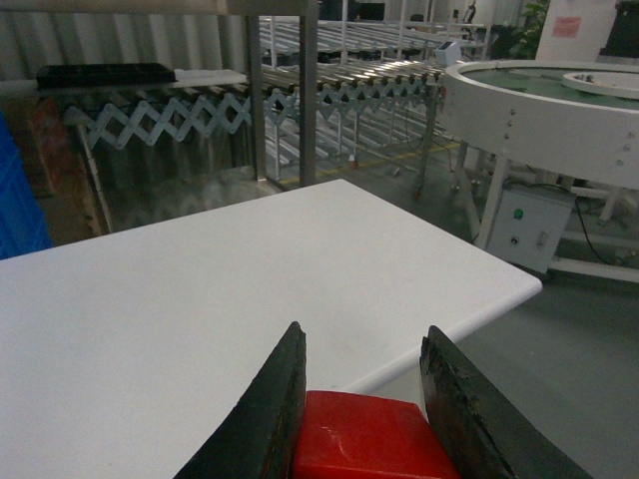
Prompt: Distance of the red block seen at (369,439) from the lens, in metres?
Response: About 0.077 m.

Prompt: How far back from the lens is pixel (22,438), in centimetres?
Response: About 36.1 cm.

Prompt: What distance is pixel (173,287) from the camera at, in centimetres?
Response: About 56.0 cm.

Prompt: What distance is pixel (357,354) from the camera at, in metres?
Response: About 0.455 m.

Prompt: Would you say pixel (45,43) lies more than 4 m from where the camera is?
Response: Nope.

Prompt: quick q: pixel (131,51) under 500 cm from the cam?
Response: Yep.

